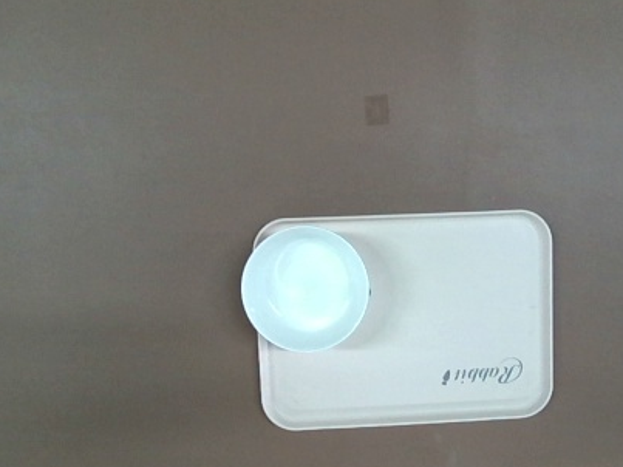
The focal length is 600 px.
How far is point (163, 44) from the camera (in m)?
0.59
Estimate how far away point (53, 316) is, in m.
0.61
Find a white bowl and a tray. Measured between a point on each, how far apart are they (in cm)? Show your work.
White bowl: at (305, 279), depth ~ 60.0 cm
Tray: at (452, 345), depth ~ 63.2 cm
Difference in the image plane ~ 16.7 cm
Depth difference = 63.2 - 60.0 = 3.2 cm
Straight-line distance = sqrt(difference in the image plane**2 + depth difference**2) = sqrt(16.7**2 + 3.2**2) = 17.0 cm
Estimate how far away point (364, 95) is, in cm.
60.4
